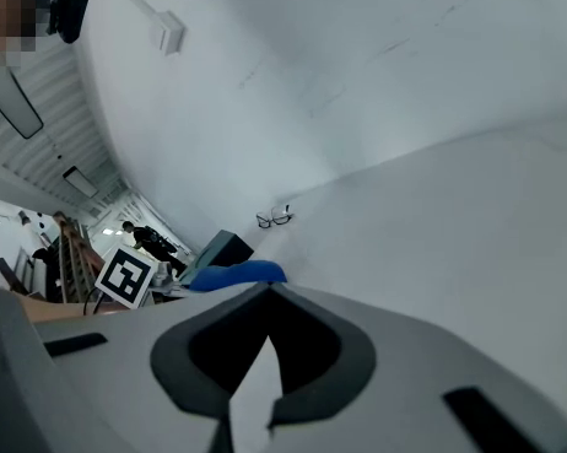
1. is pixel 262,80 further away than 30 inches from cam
nope
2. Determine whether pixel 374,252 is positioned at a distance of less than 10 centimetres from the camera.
nope
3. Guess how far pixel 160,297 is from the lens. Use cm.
20.5 centimetres
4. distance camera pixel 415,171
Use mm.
260 millimetres
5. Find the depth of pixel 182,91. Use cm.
42.6 centimetres
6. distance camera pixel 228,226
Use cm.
113.5 centimetres
